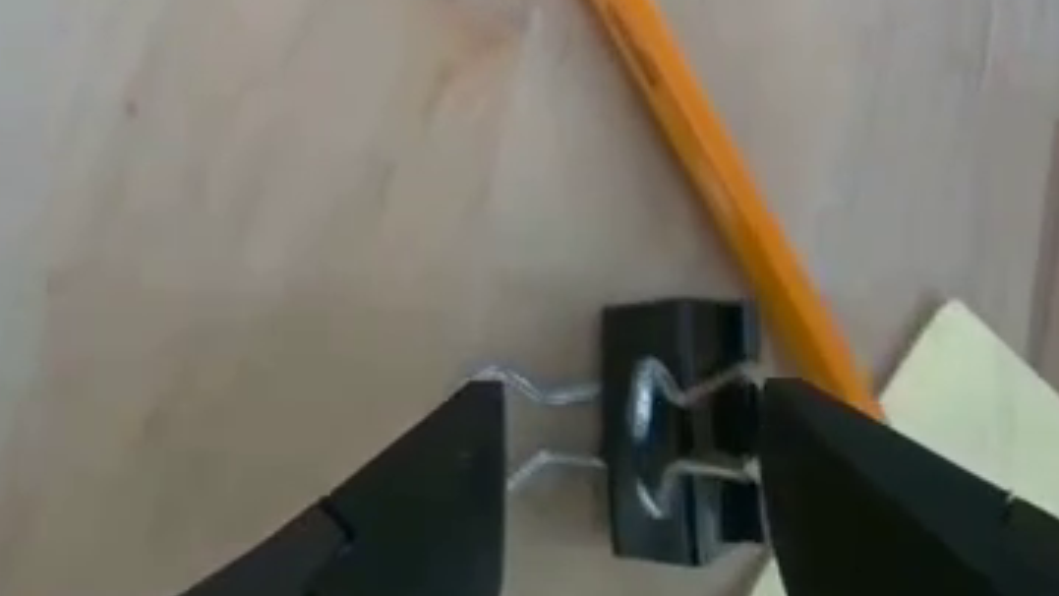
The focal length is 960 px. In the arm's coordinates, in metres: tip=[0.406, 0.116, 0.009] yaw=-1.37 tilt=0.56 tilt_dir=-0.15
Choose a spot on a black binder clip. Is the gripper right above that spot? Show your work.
Black binder clip: at (676, 464)
Spot straight below the gripper: (627, 429)
Error right in the picture ≈ 0.006 m
Error up in the picture ≈ -0.005 m
Picture right, in the arm's axes = (cos(yaw), sin(yaw)) = (cos(-1.37), sin(-1.37)) = (0.199, -0.980)
Picture up, in the arm's axes = (-sin(yaw), cos(yaw)) = (0.980, 0.199)
Move = error right × picture right + error up × picture up = 0.006 × (0.199, -0.980) + (-0.005) × (0.980, 0.199) = (-0.004, -0.007) m
New position = tip + move = (0.406, 0.116) + (-0.004, -0.007) = (0.402, 0.109) m
Distance to move = √((-0.004)² + (-0.007)²) = 0.008 m
Lined up (within 0.02 m)? 0.008 < 0.02, so yes
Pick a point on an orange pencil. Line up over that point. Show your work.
Orange pencil: at (638, 66)
Spot straight below the gripper: (627, 429)
Error right in the picture ≈ 0.004 m
Error up in the picture ≈ 0.049 m
Picture right, in the arm's axes = (cos(yaw), sin(yaw)) = (cos(-1.37), sin(-1.37)) = (0.199, -0.980)
Picture up, in the arm's axes = (-sin(yaw), cos(yaw)) = (0.980, 0.199)
Move = error right × picture right + error up × picture up = 0.004 × (0.199, -0.980) + 0.049 × (0.980, 0.199) = (0.049, 0.006) m
New position = tip + move = (0.406, 0.116) + (0.049, 0.006) = (0.455, 0.122) m
Distance to move = √(0.049² + 0.006²) = 0.049 m
Lined up before moving (within 0.02 m)? 0.049 ≥ 0.02, so no
